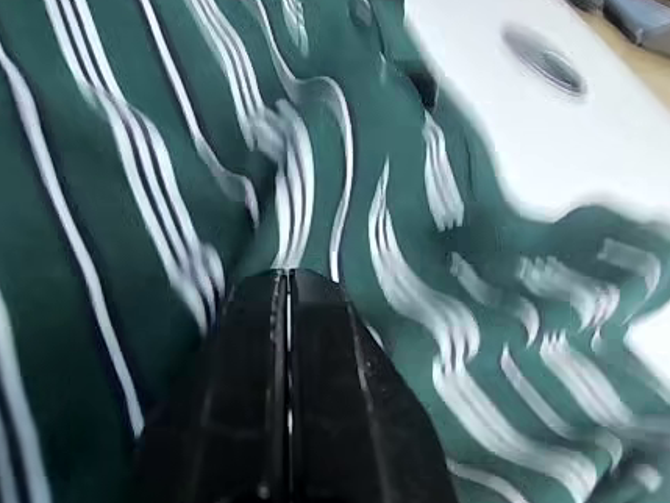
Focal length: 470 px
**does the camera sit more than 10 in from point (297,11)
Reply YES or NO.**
NO

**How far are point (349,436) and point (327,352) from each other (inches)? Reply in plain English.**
~0.5 in

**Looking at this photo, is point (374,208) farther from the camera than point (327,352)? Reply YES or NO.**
YES

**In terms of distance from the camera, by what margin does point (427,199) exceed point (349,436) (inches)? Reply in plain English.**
Estimated 4.4 in.

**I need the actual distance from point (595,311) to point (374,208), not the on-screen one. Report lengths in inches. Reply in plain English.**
Looks like 3.4 in.

